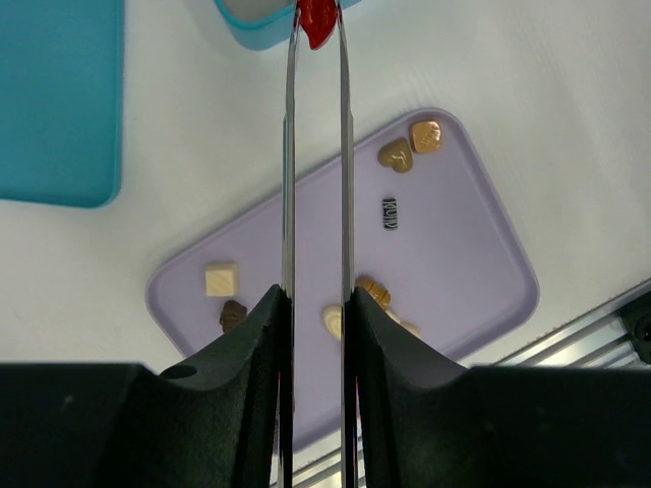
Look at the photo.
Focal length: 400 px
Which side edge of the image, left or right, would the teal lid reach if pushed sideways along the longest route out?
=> right
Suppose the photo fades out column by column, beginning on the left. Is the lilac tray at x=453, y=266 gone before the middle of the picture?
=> no
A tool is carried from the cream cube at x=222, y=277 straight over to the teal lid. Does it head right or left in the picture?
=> left
